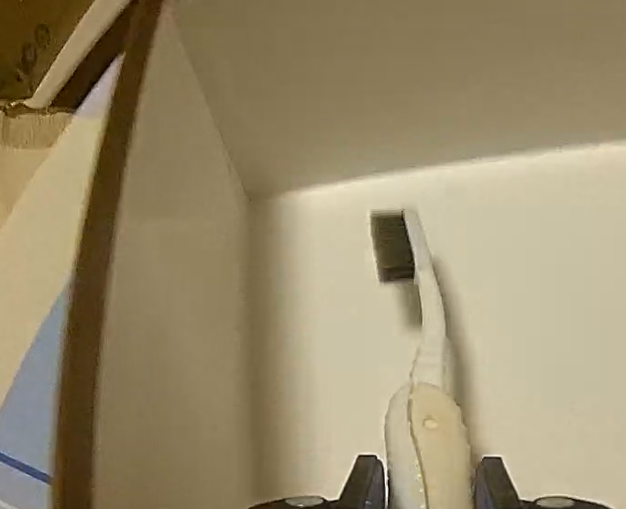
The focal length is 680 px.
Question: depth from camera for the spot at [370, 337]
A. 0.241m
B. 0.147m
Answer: A.

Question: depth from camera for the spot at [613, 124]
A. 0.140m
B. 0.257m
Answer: B.

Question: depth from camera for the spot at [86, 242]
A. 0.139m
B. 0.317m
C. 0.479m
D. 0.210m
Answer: A.

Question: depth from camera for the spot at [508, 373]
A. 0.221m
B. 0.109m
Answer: A.

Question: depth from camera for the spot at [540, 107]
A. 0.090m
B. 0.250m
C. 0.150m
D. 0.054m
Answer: B.

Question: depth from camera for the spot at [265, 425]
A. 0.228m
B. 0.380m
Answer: A.

